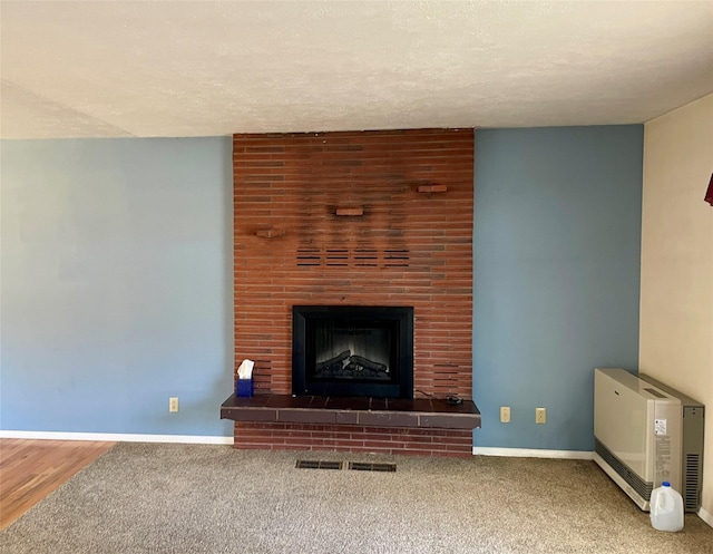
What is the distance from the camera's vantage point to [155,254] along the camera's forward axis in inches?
140

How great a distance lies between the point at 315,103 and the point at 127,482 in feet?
8.57

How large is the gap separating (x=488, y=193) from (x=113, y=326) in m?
3.00

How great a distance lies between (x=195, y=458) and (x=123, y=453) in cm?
57

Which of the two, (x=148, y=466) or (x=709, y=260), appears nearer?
(x=709, y=260)

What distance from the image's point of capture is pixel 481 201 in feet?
10.9

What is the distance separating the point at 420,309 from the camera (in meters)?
3.31

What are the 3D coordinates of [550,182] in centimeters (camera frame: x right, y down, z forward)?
(136, -66, 326)

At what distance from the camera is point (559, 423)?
3.31 m

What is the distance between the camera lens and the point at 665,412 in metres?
2.51

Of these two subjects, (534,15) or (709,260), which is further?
(709,260)

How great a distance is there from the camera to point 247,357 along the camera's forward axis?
3449 millimetres

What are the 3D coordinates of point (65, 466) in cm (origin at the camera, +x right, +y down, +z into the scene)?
(-200, 130, 319)

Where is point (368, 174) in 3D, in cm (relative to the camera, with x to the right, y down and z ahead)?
(8, -73, 331)

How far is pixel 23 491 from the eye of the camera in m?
2.86

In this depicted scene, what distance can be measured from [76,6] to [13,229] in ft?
8.91

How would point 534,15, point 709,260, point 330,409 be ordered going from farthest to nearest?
point 330,409 > point 709,260 > point 534,15

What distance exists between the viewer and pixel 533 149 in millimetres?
3268

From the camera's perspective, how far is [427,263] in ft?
10.8

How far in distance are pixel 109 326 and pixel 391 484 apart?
2.42 m

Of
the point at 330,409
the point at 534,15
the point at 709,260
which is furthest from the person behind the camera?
the point at 330,409

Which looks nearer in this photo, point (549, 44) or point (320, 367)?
point (549, 44)

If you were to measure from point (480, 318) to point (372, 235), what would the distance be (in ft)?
3.21
